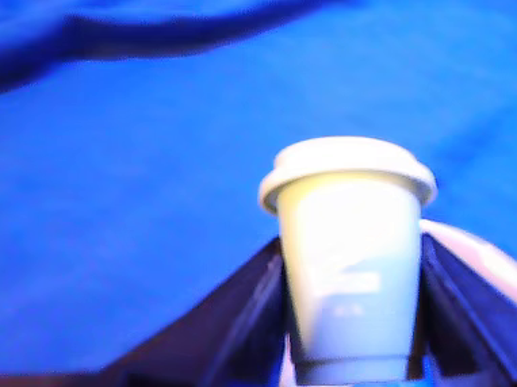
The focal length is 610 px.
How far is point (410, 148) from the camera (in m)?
0.33
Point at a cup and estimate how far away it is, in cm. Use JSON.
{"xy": [347, 195], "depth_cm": 11.4}
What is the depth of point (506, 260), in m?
0.19
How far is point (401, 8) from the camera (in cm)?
45.0
